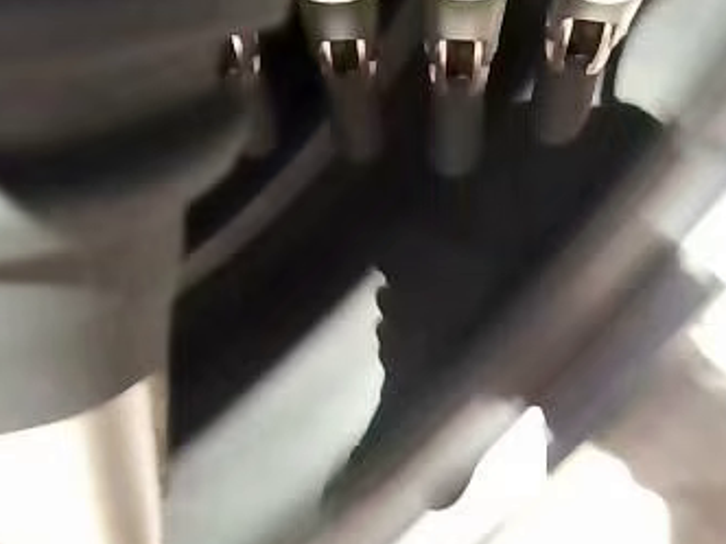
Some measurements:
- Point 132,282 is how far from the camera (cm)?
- It's roughly 6.8 cm from the lens.
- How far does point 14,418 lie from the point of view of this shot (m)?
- Roughly 0.069 m.
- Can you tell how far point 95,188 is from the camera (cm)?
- 5.9 cm, roughly.
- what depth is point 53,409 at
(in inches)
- Looks like 2.7 in.
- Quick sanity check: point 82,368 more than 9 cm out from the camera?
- nope
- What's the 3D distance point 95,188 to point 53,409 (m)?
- approx 0.025 m
